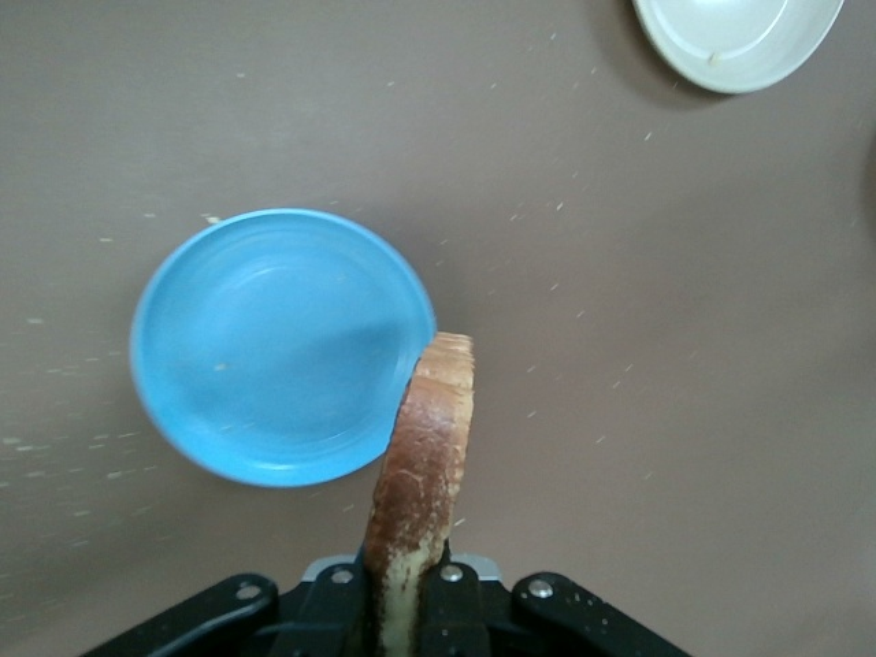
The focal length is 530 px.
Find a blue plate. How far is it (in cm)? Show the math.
Location: (281, 331)
Opposite edges: (220, 473), (330, 215)
Size in the image = √((330 − 220)² + (473 − 215)²) = 280 px
Actual size ≈ 19.5 cm
Distance from the camera = focal length × actual size / size in the image = 530 × 19.5 / 280 = 36.9 cm
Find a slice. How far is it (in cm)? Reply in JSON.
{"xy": [424, 461], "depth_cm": 11.6}
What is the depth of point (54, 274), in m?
0.33
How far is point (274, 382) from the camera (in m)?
0.38
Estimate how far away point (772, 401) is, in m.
0.53
